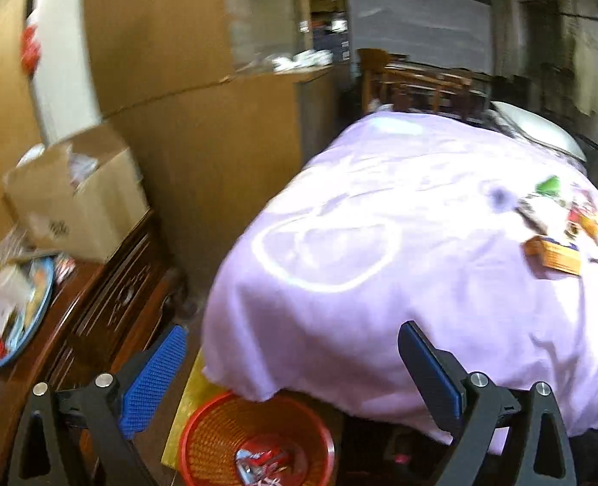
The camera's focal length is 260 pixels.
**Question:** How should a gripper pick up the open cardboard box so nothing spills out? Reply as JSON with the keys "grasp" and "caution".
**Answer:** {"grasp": "hold a side wall firmly or support it from below", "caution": "keep it upright, as the top is open"}

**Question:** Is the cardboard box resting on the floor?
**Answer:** No, it's on wooden furniture.

**Question:** how much behind the spot at (357, 156) is the spot at (407, 118)
**Answer:** 26.2cm.

**Question:** From the camera's point of view, is the basket located at (256, 456) more than 20cm away? (Y/N)
**Answer:** Y.

**Question:** Find the distance between the basket located at (256, 456) and the spot at (483, 380).
**Answer:** 47.0cm.

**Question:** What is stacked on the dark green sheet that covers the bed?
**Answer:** The sheet is pale purple, not dark green; a few small packages lie on it.

**Question:** Could you estimate how far the spot at (452, 237) is from the camera?
**Answer:** 28.5cm.

